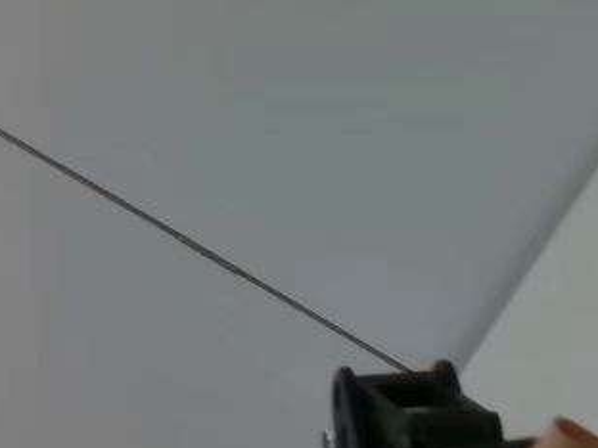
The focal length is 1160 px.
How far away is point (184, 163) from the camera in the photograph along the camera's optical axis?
2.394 feet

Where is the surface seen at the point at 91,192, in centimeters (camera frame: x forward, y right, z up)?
(72.3, -12.6, 2.0)

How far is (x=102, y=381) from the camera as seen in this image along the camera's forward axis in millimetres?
754

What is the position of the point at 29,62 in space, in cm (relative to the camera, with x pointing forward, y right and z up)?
(69.5, -15.7, 9.6)

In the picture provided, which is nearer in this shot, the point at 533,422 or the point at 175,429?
the point at 533,422

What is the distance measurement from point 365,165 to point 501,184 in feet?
0.319

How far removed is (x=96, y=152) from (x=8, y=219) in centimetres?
6.5

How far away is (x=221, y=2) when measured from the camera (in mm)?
710

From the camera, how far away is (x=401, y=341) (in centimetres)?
79.1

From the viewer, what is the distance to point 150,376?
0.759 m

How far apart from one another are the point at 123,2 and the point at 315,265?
208 millimetres

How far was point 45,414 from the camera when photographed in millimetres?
751

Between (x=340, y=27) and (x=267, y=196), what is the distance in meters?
0.117

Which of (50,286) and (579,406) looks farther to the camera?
(50,286)

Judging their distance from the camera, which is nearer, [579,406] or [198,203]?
[579,406]

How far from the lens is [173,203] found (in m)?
0.735

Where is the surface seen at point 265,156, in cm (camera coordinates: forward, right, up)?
(73.9, -2.1, 4.3)

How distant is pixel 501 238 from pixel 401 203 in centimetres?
7.7

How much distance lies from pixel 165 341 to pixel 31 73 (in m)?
0.188

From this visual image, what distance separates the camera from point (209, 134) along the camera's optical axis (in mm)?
729

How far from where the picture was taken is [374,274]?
77.5cm
